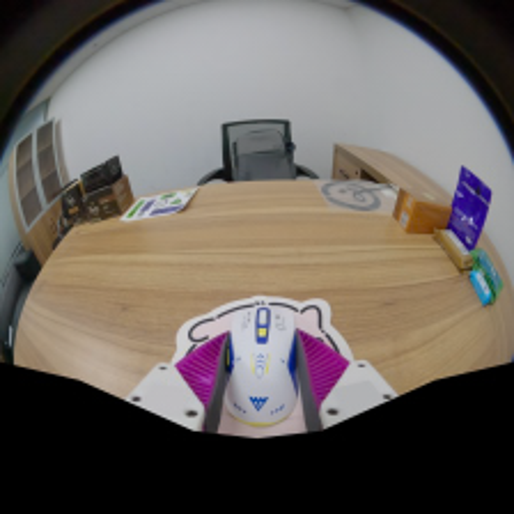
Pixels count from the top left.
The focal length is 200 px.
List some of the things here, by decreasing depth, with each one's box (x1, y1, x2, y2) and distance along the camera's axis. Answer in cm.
- black office chair: [197, 119, 319, 186], 99.8 cm
- wooden cabinet: [333, 145, 452, 204], 91.8 cm
- white mouse pad: [314, 179, 397, 216], 45.5 cm
- brown cardboard box: [85, 174, 133, 223], 43.4 cm
- white mouse pad: [172, 296, 353, 363], 21.2 cm

